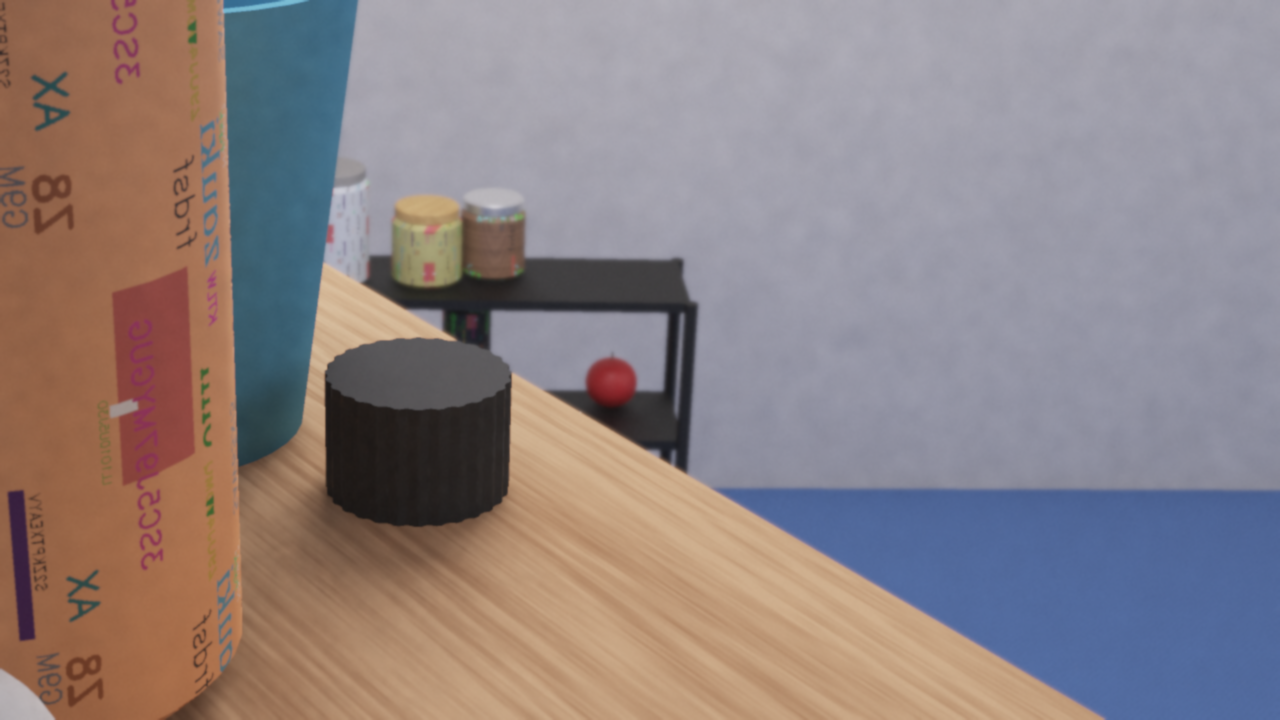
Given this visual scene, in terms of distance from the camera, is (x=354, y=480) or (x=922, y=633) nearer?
(x=922, y=633)

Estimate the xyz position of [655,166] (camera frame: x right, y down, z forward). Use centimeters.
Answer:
(2.6, -33.0, 337.9)

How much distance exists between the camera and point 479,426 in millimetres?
384

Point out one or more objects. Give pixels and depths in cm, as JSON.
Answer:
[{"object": "cap", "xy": [417, 431], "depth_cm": 37.8}]

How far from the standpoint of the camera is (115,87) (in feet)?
0.884

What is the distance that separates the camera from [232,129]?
14.50 inches

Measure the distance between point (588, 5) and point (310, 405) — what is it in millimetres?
2886

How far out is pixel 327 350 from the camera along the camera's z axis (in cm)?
46.7

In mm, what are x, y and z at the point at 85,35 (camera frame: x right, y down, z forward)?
(-74, -43, 264)

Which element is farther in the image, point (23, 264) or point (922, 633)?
point (922, 633)

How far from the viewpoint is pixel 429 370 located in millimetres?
395

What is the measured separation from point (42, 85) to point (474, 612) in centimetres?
13.4

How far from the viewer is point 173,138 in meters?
0.281

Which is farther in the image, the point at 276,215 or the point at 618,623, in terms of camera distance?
the point at 276,215

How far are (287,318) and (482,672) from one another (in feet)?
0.323

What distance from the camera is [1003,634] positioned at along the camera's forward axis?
3.183 metres

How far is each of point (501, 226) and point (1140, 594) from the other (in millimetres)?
1482

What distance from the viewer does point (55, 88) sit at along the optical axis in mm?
263
